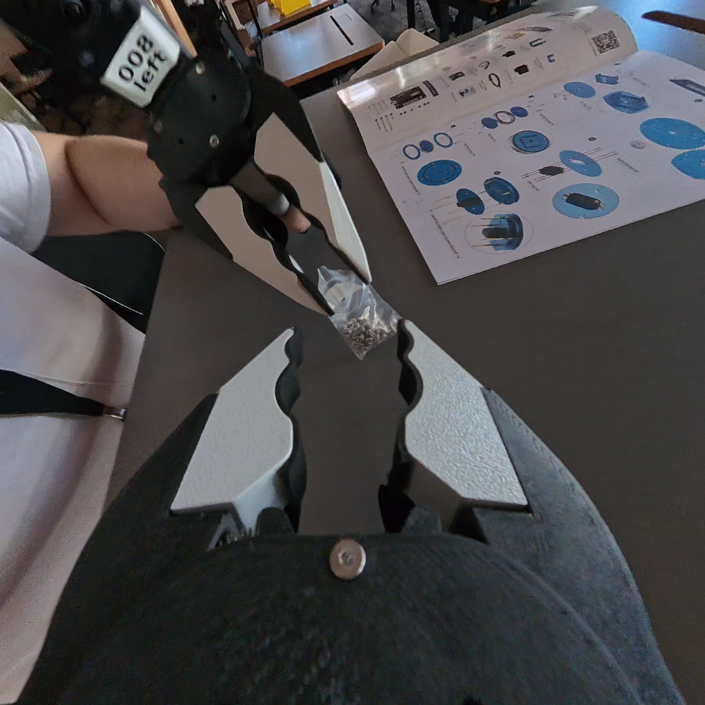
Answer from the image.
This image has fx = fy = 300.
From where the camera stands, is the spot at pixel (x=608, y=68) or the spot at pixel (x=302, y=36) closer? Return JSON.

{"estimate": "spot at pixel (x=608, y=68)"}

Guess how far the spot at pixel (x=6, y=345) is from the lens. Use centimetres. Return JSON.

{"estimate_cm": 21.1}

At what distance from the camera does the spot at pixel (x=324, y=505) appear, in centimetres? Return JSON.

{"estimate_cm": 15.4}

